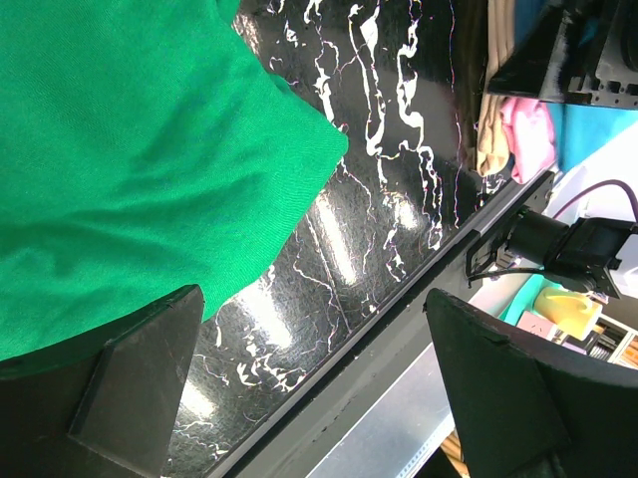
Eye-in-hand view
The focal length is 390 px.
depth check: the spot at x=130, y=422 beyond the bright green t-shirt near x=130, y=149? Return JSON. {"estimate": false}
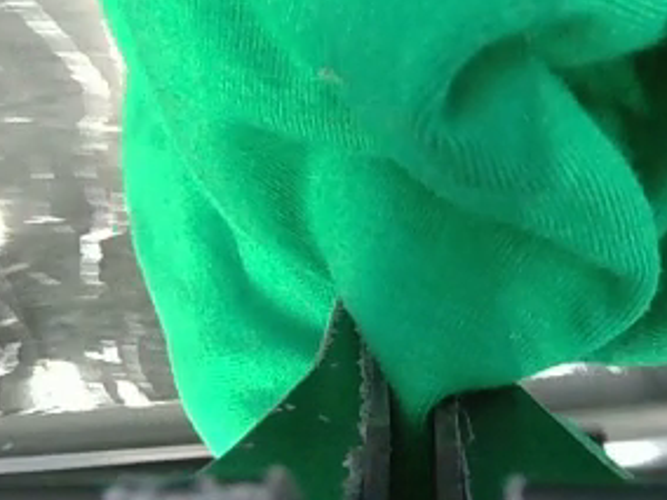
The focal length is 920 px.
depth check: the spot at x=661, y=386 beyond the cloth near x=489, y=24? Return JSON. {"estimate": true}
